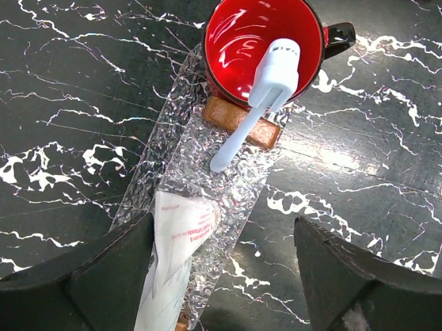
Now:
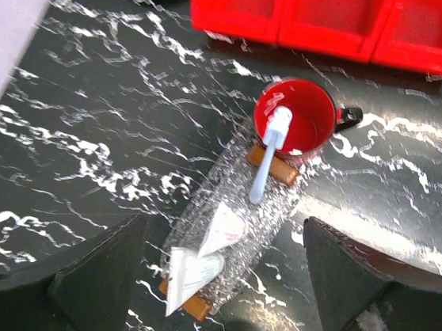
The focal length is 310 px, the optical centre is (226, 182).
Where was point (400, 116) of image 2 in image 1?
[384, 32]
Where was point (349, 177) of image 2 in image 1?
[329, 119]
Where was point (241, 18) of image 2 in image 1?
out of view
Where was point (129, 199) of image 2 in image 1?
[40, 189]
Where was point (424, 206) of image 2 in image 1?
[415, 142]
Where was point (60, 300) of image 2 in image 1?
on the gripper
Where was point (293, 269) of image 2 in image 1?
[273, 241]
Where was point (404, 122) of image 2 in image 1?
[389, 38]
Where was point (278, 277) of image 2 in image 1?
[257, 254]
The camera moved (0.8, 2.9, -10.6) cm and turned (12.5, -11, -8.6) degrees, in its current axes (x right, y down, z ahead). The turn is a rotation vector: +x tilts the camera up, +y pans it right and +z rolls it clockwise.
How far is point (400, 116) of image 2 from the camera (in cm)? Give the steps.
In image 1: (384, 32)
Lens distortion: small
Corrected for the turn = (384, 32) rotated by (-12.5, 11, 8.6) degrees = (470, 125)
Disparity in x = 470 − 400 = 70 px
Pixels from centre = 470 − 226 = 244 px
Depth = (focal length × move right − pixels from centre × move ahead) ÷ disparity = (310 × 0.8 − 244 × (-10.6)) ÷ 70 = (248 − (-2586.4)) ÷ 70 = 2834.4 ÷ 70 = 40.5 cm
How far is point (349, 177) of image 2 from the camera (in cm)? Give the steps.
In image 1: (329, 119)
Lens distortion: small
Corrected for the turn = (329, 119) rotated by (-12.5, 11, 8.6) degrees = (402, 207)
Disparity in x = 402 − 349 = 53 px
Pixels from centre = 402 − 226 = 176 px
Depth = (focal length × move right − pixels from centre × move ahead) ÷ disparity = (310 × 0.8 − 176 × (-10.6)) ÷ 53 = (248 − (-1865.6)) ÷ 53 = 2113.6 ÷ 53 = 39.9 cm
